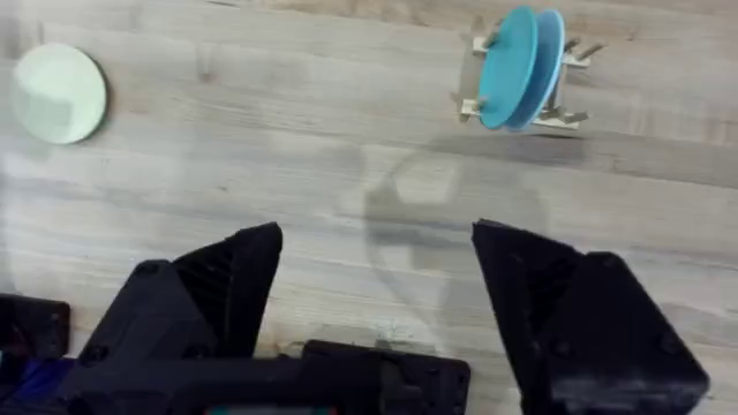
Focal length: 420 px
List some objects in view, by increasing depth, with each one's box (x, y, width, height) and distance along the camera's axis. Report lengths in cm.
- blue plate: [505, 9, 60, 121], 37.3 cm
- blue plate: [479, 7, 60, 122], 40.1 cm
- light green plate: [10, 44, 97, 100], 49.8 cm

